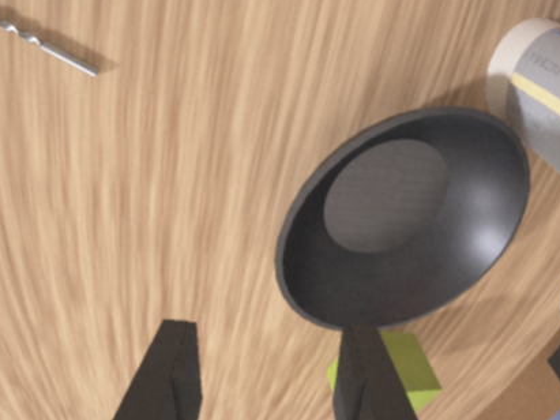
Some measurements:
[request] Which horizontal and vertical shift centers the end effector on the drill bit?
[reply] 7.5 cm to the left; 7.9 cm up
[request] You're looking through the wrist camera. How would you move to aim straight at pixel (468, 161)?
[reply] 8.7 cm to the right; 3.0 cm up
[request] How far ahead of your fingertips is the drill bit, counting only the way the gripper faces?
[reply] ~4.9 cm
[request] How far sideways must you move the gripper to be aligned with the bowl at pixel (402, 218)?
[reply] 6.2 cm to the right
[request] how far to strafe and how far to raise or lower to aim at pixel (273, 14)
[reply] 0.1 cm to the right; 8.5 cm up
